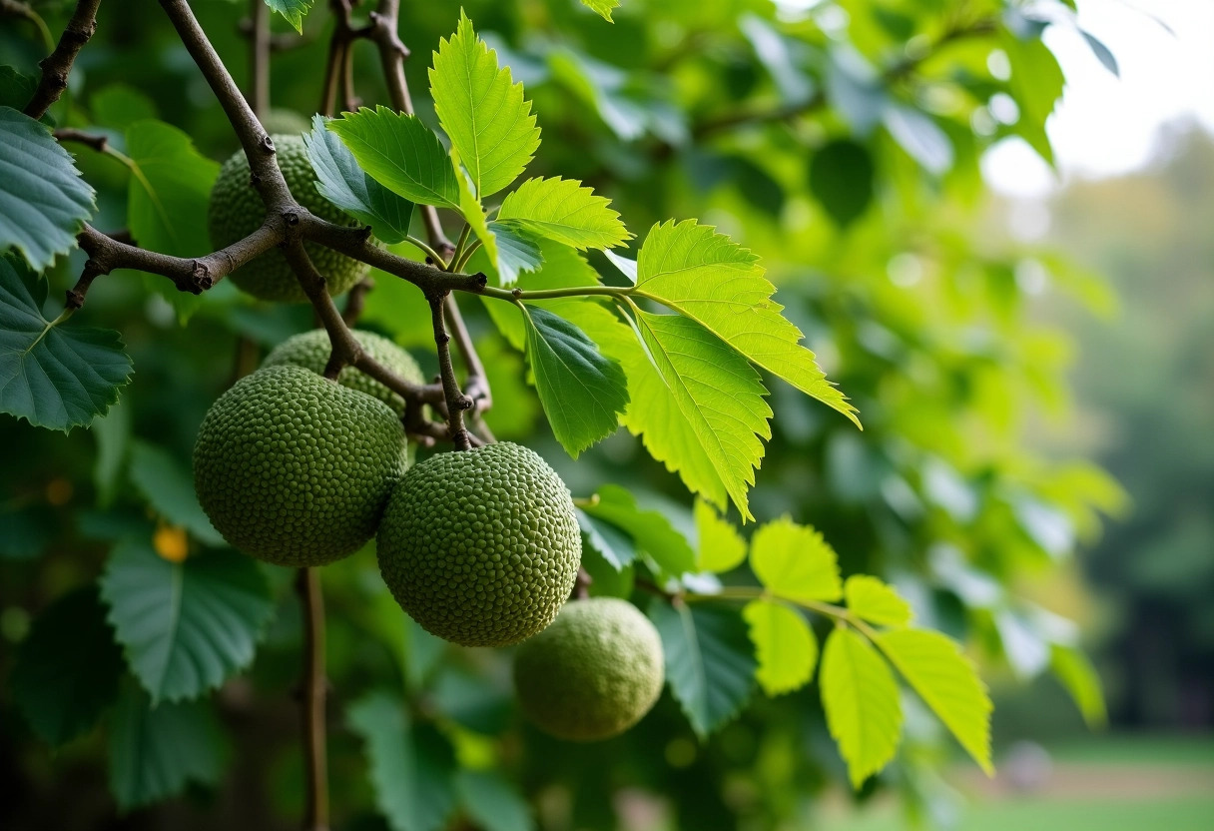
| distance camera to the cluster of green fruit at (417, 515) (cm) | 61.0 |
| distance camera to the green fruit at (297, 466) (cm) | 61.0 |
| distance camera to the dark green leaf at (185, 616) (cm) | 84.7 |
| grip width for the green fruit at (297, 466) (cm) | 9.7 |
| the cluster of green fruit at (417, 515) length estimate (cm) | 31.2 |
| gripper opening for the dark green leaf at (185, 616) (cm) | 9.4 |
